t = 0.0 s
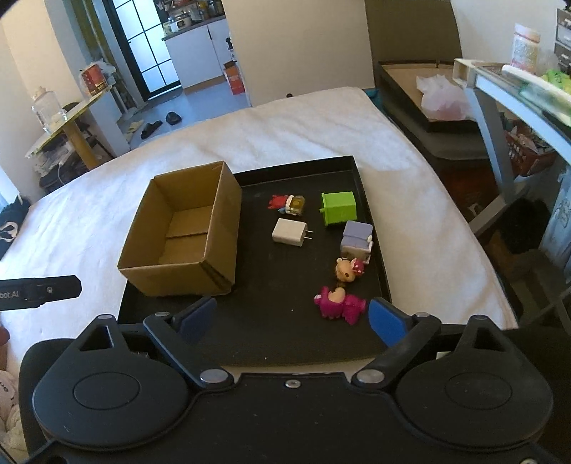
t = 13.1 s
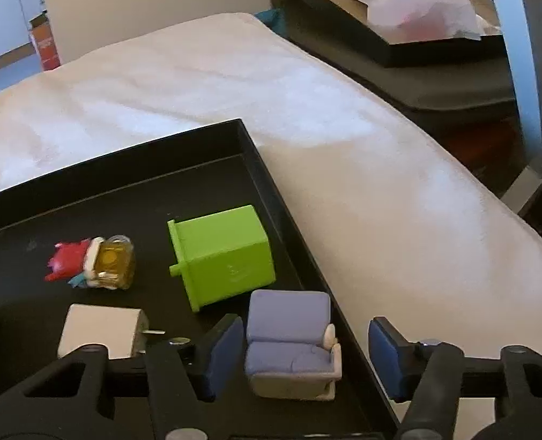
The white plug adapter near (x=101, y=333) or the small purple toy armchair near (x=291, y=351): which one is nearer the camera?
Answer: The small purple toy armchair
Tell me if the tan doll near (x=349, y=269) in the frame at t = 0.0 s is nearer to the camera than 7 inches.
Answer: Nope
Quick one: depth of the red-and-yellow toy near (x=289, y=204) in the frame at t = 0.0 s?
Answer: 16.3 inches
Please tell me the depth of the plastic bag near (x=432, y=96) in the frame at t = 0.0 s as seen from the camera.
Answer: 20.9 inches
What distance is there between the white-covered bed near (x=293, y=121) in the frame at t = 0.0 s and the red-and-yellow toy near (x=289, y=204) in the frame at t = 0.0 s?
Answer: 12.9 inches
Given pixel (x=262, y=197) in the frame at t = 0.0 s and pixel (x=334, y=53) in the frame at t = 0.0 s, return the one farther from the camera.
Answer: Pixel (x=334, y=53) in the frame at t = 0.0 s
